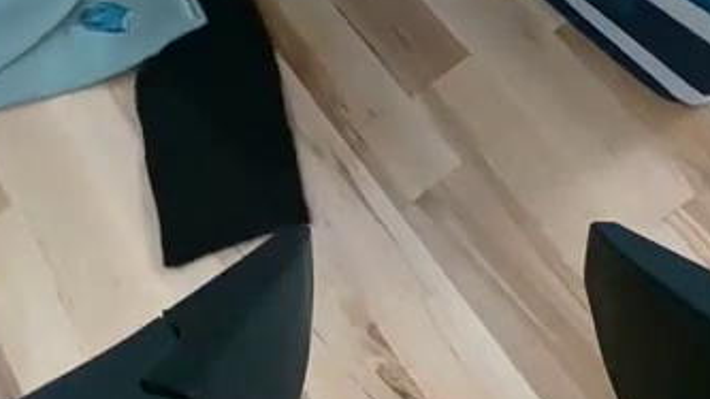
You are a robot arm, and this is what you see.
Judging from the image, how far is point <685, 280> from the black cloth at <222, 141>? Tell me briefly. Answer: approx 34.8 centimetres
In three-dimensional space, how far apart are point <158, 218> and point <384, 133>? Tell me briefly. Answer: Just about 13.8 centimetres.
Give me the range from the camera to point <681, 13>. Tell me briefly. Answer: That's 26.1 centimetres.
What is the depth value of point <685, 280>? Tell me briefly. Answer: It's about 8.2 centimetres away.
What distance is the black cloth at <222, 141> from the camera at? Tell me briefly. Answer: The black cloth at <222, 141> sits about 40.6 centimetres away.
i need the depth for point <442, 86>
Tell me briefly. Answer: 39.1 centimetres.
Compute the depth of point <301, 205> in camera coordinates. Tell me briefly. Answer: Somewhere near 38.9 centimetres.
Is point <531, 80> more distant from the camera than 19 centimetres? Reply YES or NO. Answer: YES.
